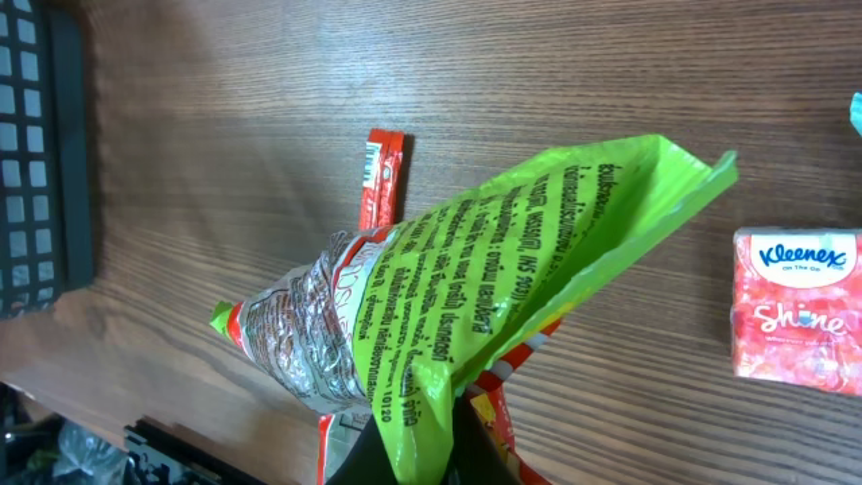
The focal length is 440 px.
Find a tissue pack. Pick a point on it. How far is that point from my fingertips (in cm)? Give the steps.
Where the fingertips would meet: at (425, 402), depth: about 9.5 cm
Tissue pack: at (798, 309), depth: about 18.2 cm
Ahead = object depth - fingertip depth = 18.2 - 9.5 = 8.7 cm
Right of the fingertips: about 15.6 cm
Down from the fingertips: about -0.6 cm
Total distance = sqrt(ahead^2 + right^2 + down^2) = sqrt(8.7^2 + 15.6^2 + (-0.6)^2) = 17.9 cm
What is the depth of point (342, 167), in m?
0.341
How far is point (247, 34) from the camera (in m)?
0.371
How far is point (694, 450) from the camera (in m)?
0.252
